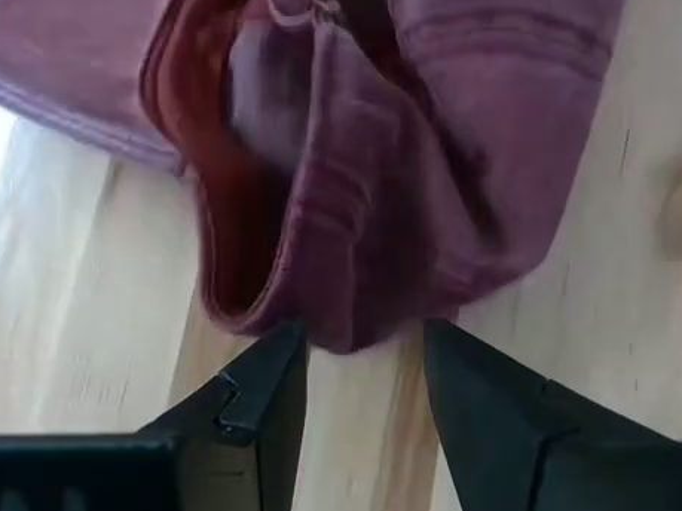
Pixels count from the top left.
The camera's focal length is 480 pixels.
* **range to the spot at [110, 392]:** 16 centimetres.
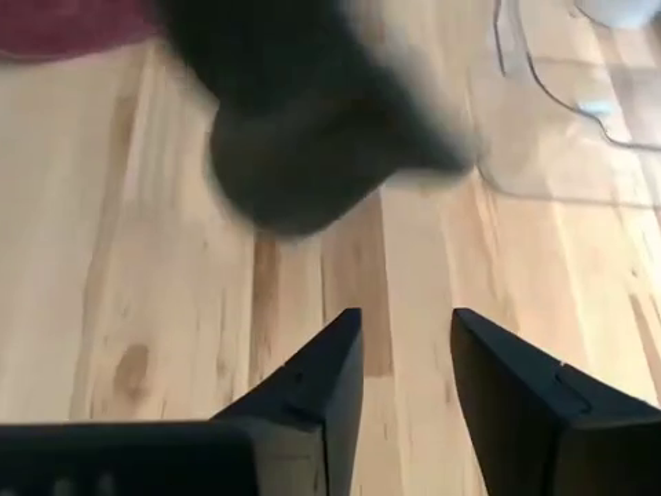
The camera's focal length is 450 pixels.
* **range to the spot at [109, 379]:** 26 centimetres.
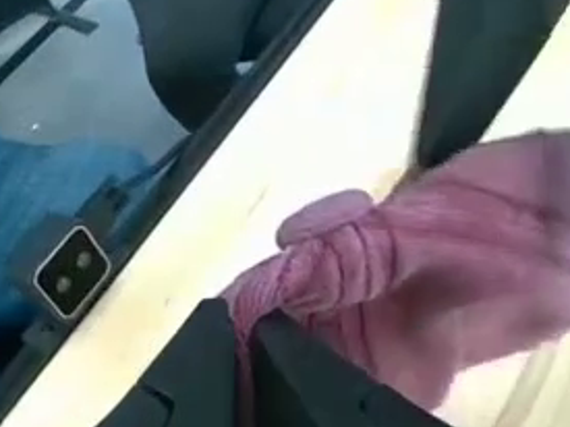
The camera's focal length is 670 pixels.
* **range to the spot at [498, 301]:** 12 centimetres.
